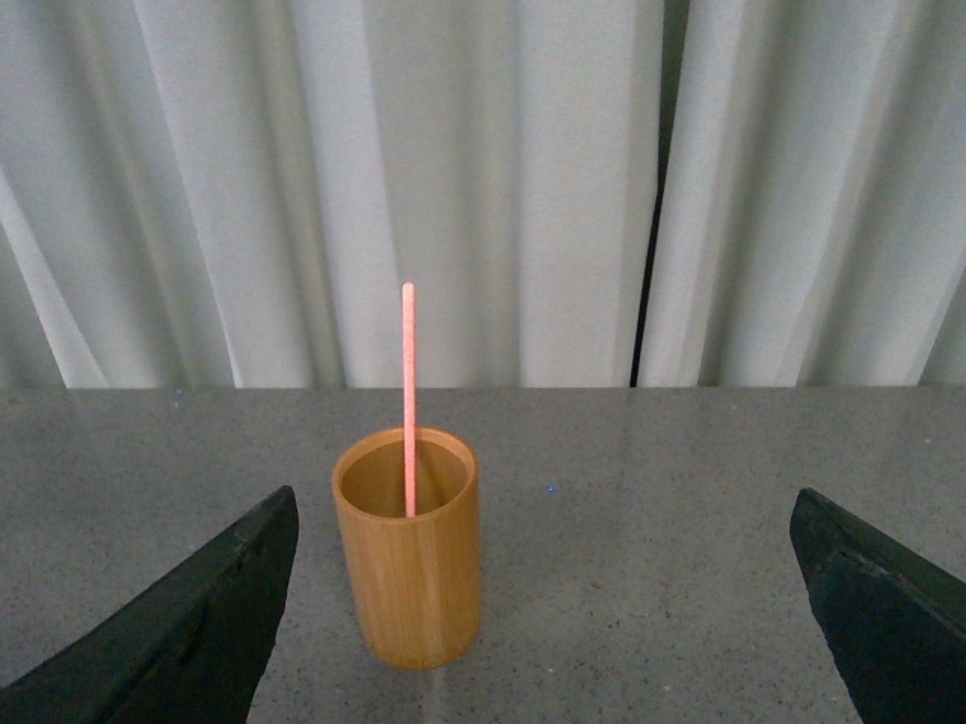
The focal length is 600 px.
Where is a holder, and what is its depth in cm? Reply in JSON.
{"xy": [409, 548], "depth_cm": 30.9}
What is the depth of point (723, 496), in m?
0.499
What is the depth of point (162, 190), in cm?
60.4
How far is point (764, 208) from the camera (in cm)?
57.8
